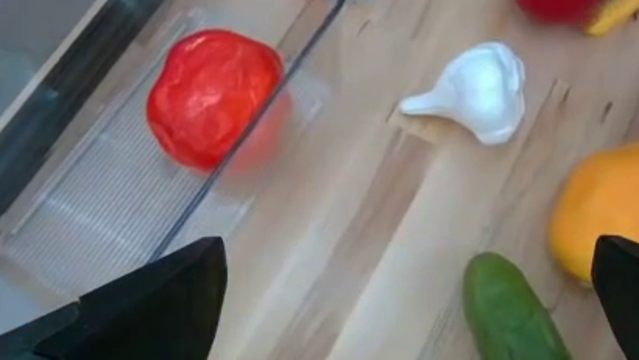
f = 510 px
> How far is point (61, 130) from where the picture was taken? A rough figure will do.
around 347 millimeters
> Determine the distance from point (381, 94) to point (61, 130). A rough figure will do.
around 212 millimeters
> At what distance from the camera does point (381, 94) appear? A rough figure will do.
around 328 millimeters
